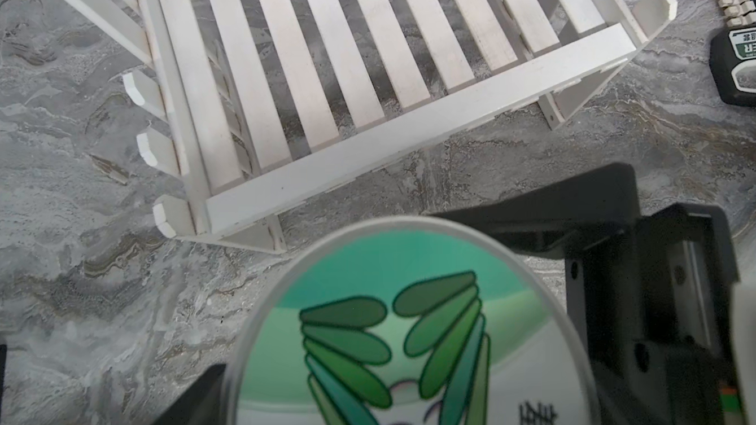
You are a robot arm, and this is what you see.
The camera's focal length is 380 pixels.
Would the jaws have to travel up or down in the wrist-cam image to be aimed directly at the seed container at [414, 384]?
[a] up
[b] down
[a] up
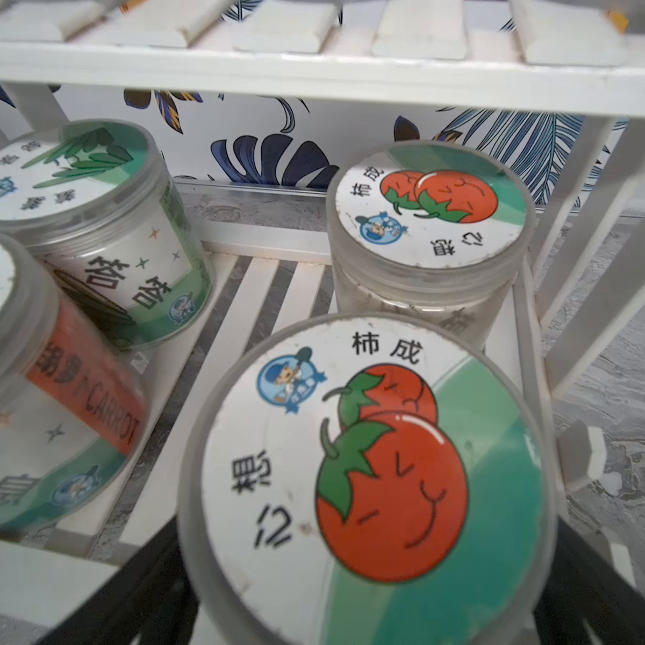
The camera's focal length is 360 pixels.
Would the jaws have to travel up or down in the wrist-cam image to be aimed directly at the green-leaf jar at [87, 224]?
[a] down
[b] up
[b] up
